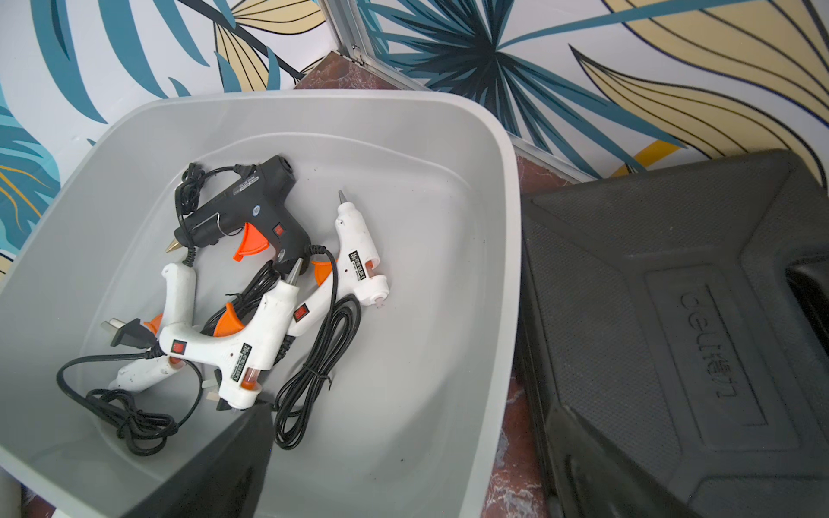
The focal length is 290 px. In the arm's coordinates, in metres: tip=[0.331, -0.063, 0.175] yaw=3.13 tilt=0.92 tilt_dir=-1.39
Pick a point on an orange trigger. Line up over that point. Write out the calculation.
Orange trigger: at (254, 243)
Spot straight below the gripper: (455, 409)
Offset right in the image ≈ -0.203 m
Offset up in the image ≈ 0.148 m
Image right, in the arm's axes = (cos(yaw), sin(yaw)) = (cos(3.13), sin(3.13)) = (-1.000, 0.012)
Image up, in the arm's axes = (-sin(yaw), cos(yaw)) = (-0.012, -1.000)
Move = offset right × image right + offset up × image up = -0.203 × (-1.000, 0.012) + 0.148 × (-0.012, -1.000) = (0.201, -0.150) m
Goal = tip + move = (0.331, -0.063) + (0.201, -0.150) = (0.532, -0.213) m
Length of the move = √(0.201² + (-0.150)²) = 0.251 m
Lined up before the move (within 0.02 m)? 0.251 ≥ 0.02, so no
